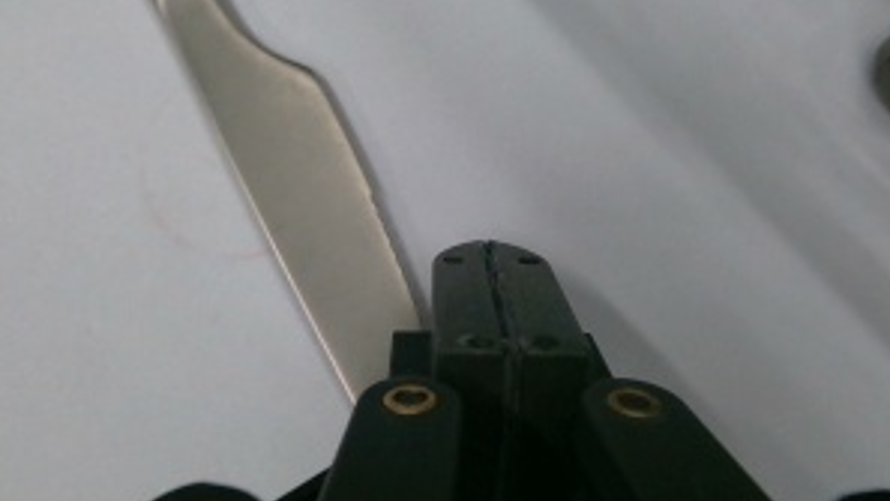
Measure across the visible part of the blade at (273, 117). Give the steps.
Real size ≈ 2.1 cm
Edges: (224, 142), (324, 93)
Size in the image = sqrt((324 - 224)^2 + (142 - 93)^2) = 111 px
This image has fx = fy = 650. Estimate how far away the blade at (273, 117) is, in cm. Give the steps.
Distance = focal length * real size / size in the image = 650 * 2.1 / 111 = 12.3 cm
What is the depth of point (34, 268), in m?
0.12
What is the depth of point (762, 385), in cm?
10.6
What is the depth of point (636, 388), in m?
0.07
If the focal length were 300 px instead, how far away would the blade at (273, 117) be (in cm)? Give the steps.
Distance = focal length * real size / size in the image = 300 * 2.1 / 111 = 5.7 cm
